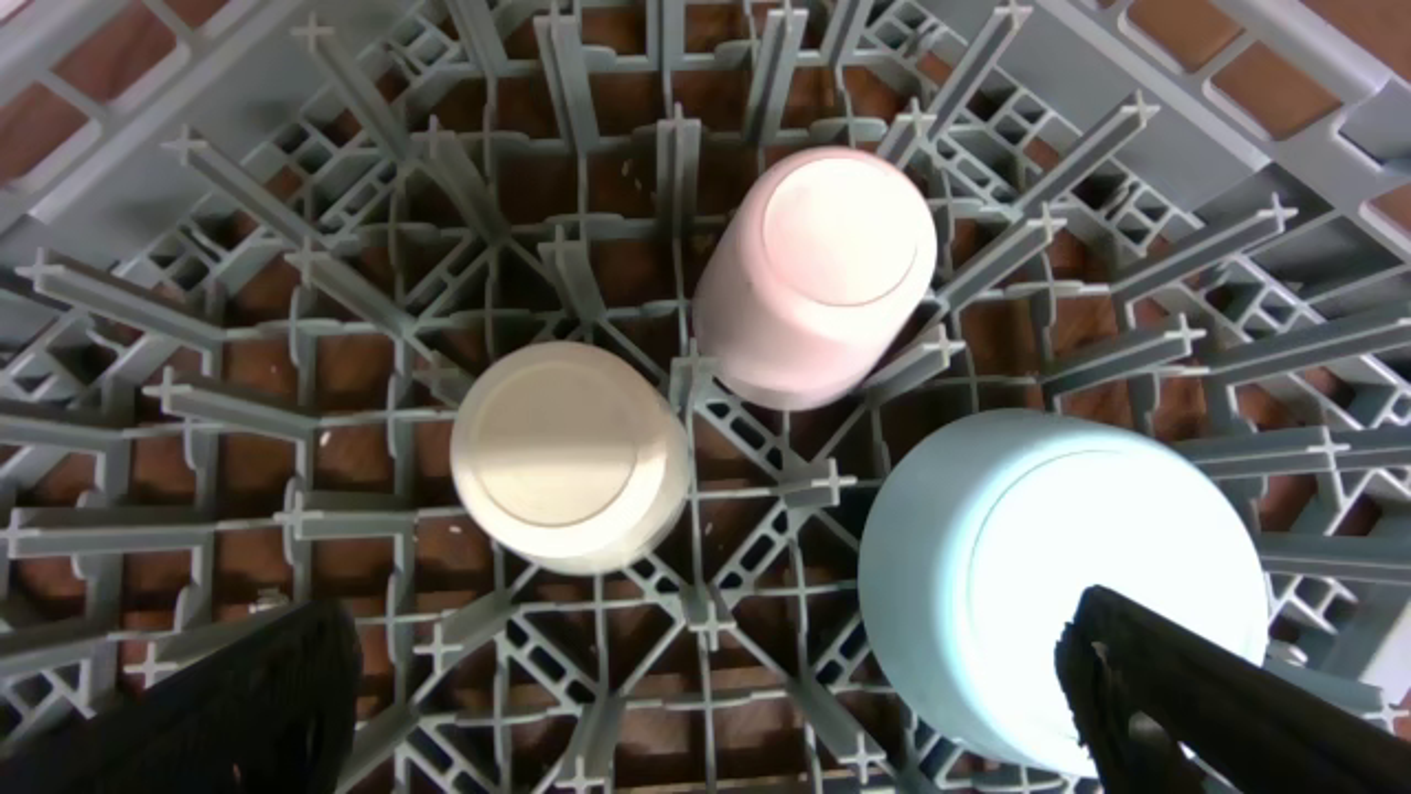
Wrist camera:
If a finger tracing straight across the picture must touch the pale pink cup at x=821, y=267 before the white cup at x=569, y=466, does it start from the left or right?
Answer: Right
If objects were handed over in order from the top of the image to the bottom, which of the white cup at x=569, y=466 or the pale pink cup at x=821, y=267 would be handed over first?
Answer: The pale pink cup
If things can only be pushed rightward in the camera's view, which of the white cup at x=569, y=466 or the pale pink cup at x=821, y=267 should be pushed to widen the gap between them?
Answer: The pale pink cup
